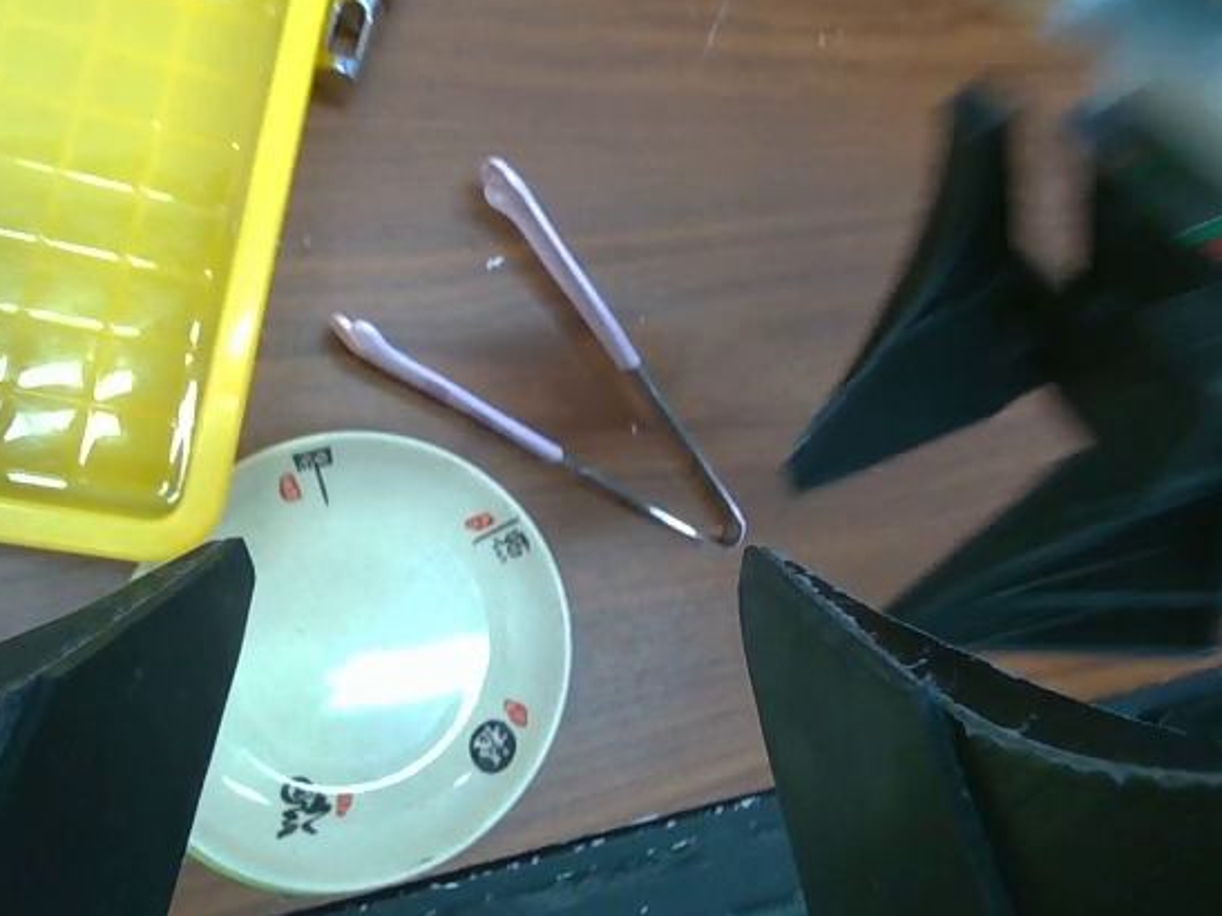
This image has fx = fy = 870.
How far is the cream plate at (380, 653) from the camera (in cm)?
28.7
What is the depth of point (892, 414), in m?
0.255
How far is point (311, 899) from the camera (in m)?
0.298
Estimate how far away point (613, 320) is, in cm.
34.3
